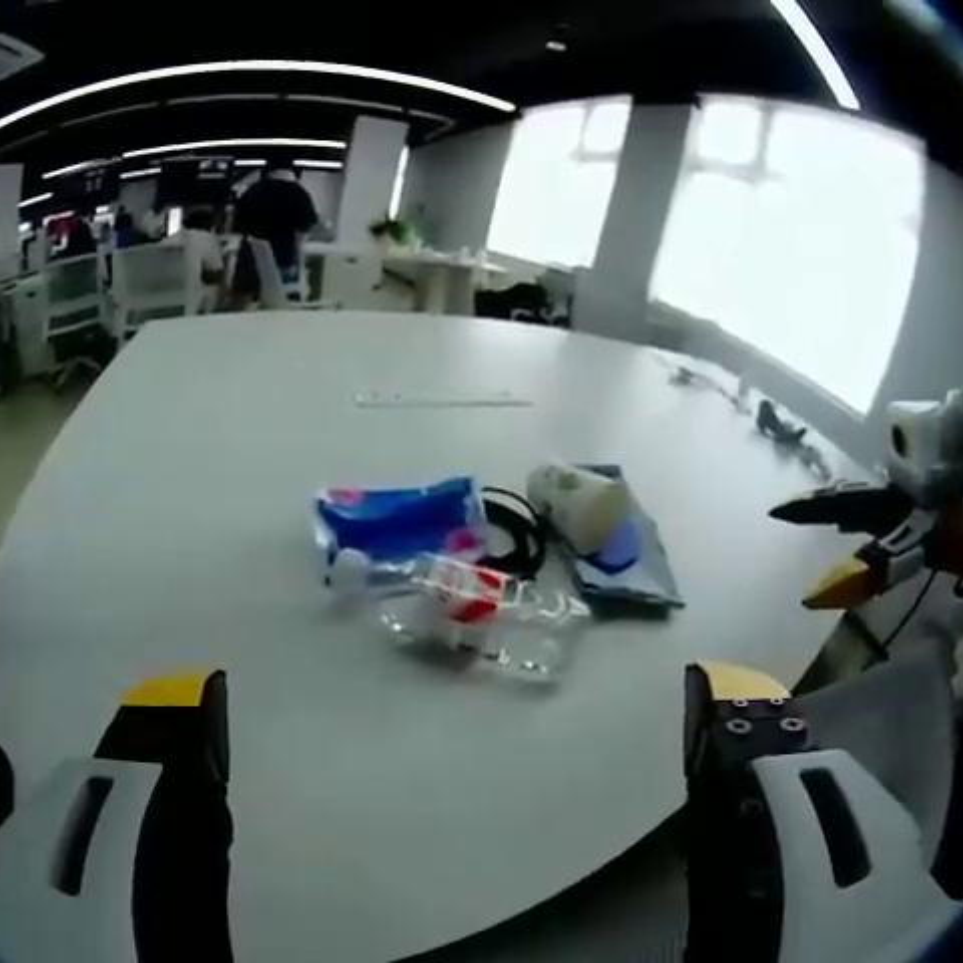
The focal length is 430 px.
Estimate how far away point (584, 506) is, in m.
0.35
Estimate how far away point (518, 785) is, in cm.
21.0
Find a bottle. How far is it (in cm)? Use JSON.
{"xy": [438, 600], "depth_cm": 26.1}
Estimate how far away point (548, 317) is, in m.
2.60
